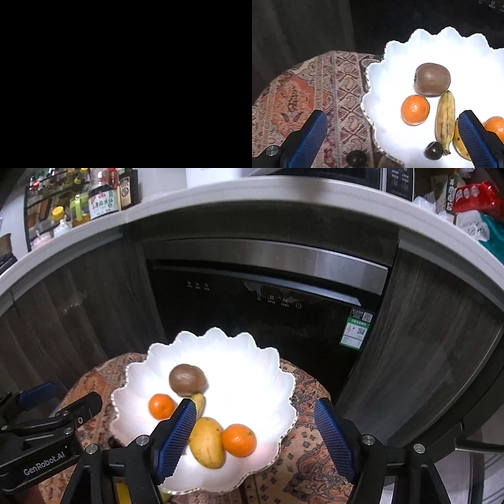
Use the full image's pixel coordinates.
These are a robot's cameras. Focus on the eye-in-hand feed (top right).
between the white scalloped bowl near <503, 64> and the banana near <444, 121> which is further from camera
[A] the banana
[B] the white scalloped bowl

[B]

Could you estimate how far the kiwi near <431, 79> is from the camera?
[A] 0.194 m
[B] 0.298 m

[B]

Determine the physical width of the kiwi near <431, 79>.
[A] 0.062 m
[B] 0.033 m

[A]

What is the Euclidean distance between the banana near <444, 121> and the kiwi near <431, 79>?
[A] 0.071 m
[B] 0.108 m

[A]

